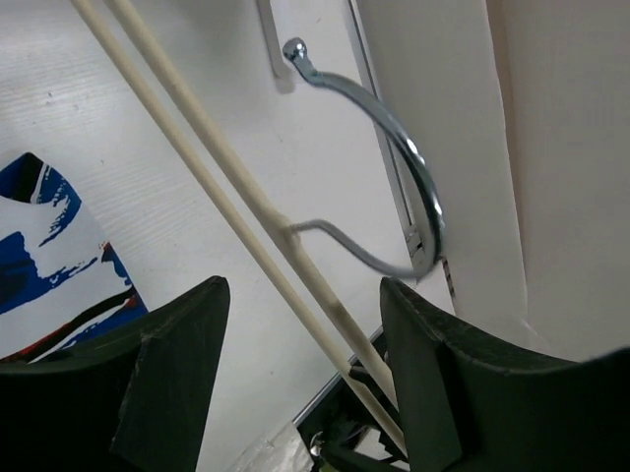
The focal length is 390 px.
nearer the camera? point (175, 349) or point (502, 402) Point (502, 402).
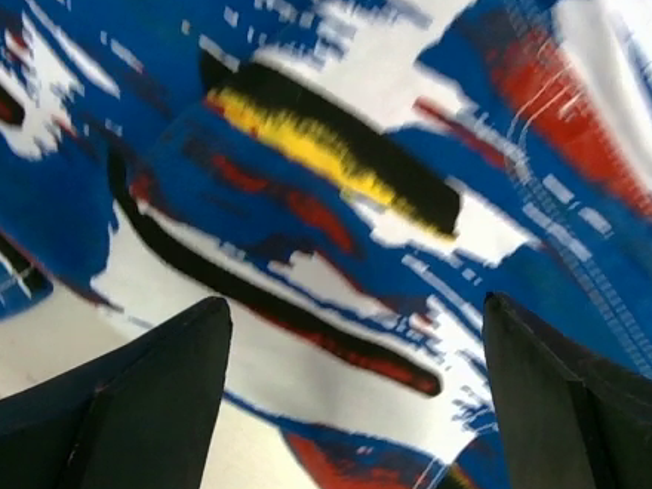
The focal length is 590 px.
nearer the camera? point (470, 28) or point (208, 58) Point (470, 28).
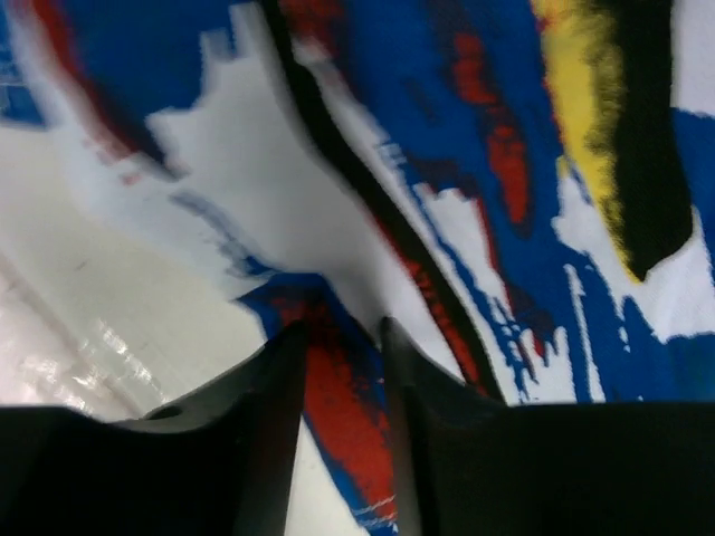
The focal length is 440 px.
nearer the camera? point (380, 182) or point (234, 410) Point (234, 410).
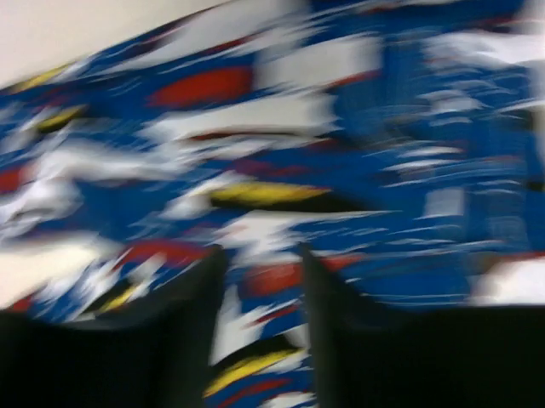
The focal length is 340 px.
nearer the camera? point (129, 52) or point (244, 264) Point (244, 264).
